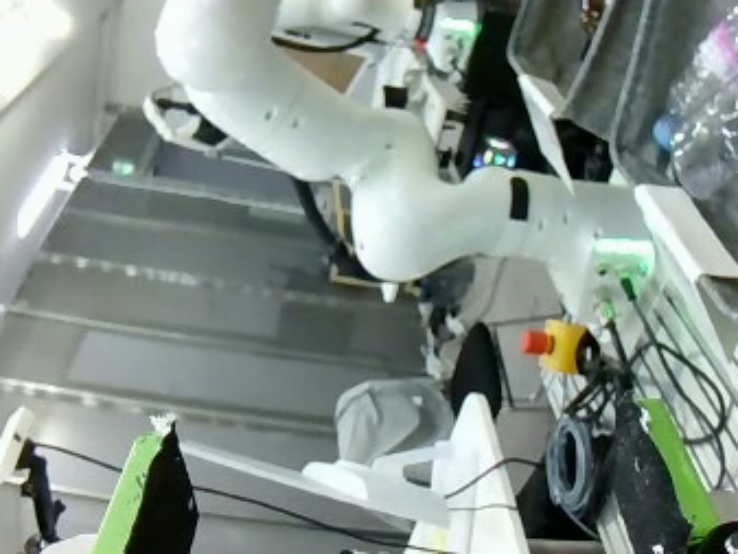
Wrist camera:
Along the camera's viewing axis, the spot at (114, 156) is 538 centimeters out.
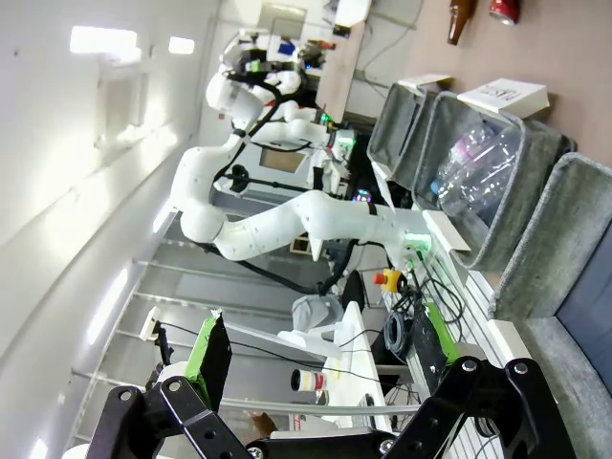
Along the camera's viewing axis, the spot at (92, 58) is 202 centimeters out.
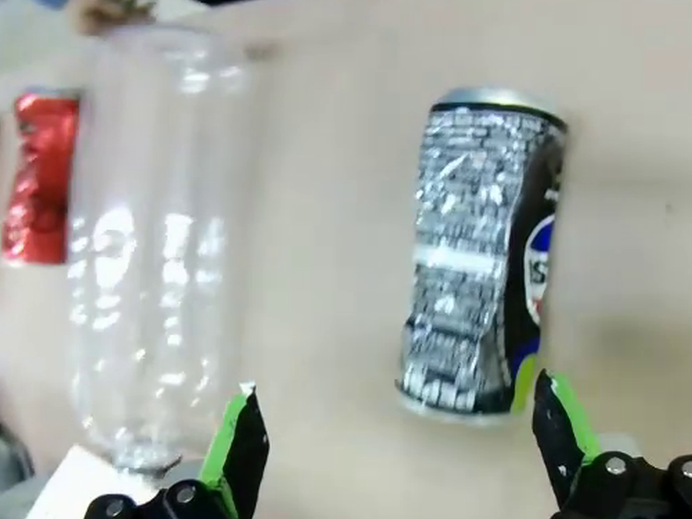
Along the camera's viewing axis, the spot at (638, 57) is 17 centimeters out.
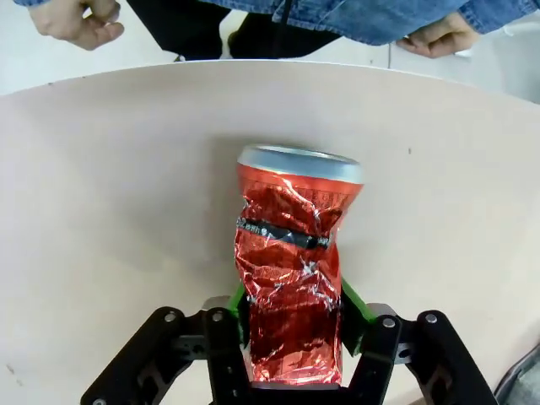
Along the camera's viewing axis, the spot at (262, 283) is 12 centimeters out.
